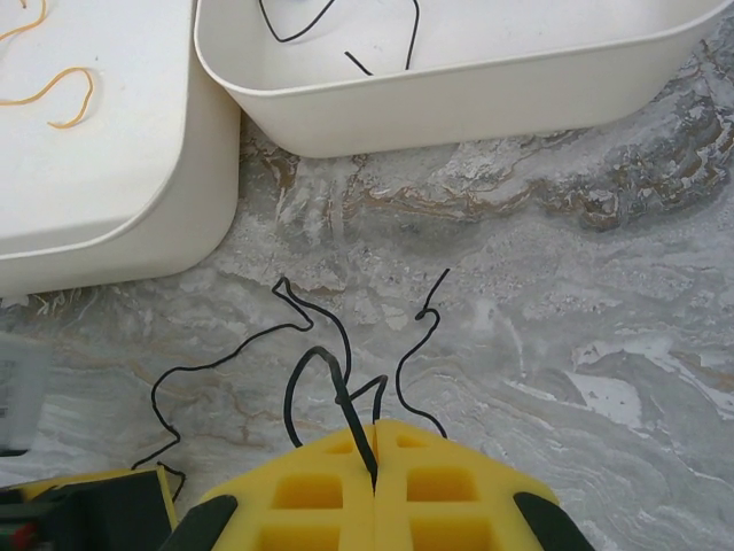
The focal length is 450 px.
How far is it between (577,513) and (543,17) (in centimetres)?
27.9

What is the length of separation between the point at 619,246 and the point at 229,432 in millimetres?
228

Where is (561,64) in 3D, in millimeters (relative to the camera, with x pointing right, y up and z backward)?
(83, 90, -190)

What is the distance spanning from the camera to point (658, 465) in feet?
0.654

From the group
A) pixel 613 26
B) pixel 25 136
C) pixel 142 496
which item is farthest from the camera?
pixel 25 136

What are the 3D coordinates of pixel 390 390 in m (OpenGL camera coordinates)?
(0.011, -0.059, -0.232)

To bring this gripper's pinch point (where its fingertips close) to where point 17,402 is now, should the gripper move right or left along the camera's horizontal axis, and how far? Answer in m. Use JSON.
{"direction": "left", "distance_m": 0.130}

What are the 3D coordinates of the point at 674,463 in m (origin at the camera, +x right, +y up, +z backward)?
(0.137, -0.084, -0.198)

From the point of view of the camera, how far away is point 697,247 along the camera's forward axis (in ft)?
0.731

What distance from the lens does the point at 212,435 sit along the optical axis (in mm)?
243

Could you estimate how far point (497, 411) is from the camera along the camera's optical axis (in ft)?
0.718

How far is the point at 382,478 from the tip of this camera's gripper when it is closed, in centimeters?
2.5

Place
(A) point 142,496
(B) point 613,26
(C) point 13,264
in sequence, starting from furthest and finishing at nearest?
(B) point 613,26 > (C) point 13,264 > (A) point 142,496

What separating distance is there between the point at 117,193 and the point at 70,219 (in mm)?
37

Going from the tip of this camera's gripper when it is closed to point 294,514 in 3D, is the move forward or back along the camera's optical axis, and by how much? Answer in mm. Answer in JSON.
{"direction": "back", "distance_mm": 34}

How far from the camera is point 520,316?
23.0cm

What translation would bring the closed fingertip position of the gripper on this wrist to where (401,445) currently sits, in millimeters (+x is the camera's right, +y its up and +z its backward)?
(5, 5, 13)

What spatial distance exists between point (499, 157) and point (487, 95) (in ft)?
0.176

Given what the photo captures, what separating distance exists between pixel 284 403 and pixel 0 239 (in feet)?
0.786

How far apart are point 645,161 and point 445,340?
0.479 ft

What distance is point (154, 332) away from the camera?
10.56 inches

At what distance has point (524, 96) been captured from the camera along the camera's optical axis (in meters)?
0.213

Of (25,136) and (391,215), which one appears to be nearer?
(391,215)

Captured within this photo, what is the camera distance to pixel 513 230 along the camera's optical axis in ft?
0.800

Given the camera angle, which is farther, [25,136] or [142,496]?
[25,136]

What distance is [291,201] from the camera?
276 mm

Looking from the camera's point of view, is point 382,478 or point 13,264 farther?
point 13,264
